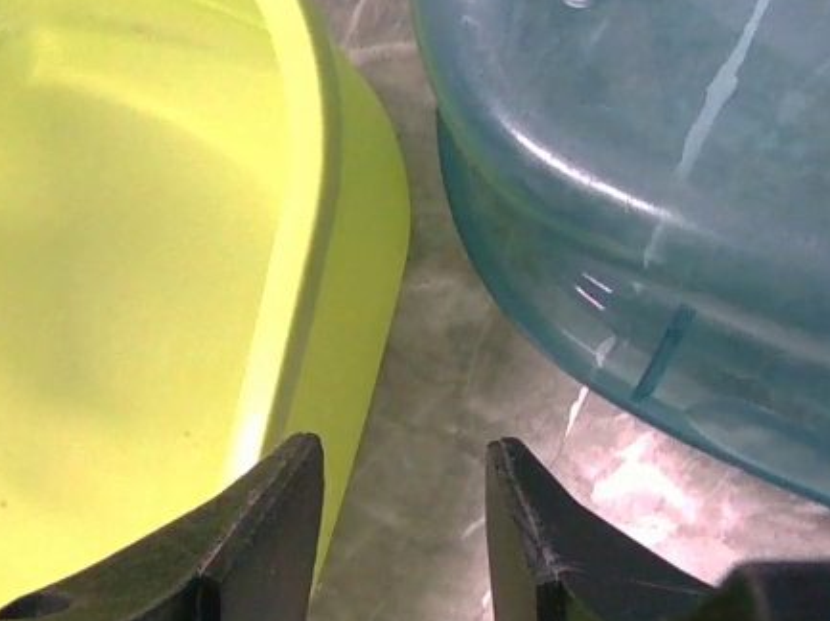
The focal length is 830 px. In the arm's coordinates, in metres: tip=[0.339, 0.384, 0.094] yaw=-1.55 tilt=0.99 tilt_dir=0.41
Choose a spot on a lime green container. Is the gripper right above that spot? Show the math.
Lime green container: pixel (35, 207)
Going straight down, the gripper lands at: (568, 424)
Offset right in the picture: about -0.209 m
Offset up in the picture: about 0.075 m
Picture right, in the arm's axes = (cos(yaw), sin(yaw)) = (cos(-1.55), sin(-1.55)) = (0.021, -1.000)
Picture up, in the arm's axes = (-sin(yaw), cos(yaw)) = (1.000, 0.021)
Move = offset right * picture right + offset up * picture up = -0.209 * (0.021, -1.000) + 0.075 * (1.000, 0.021) = (0.071, 0.211) m
Goal = tip + move = (0.339, 0.384) + (0.071, 0.211) = (0.410, 0.595) m
Length of the move = sqrt(0.071^2 + 0.211^2) = 0.223 m
Lined up (within 0.02 m)? 0.223 >= 0.02, so no
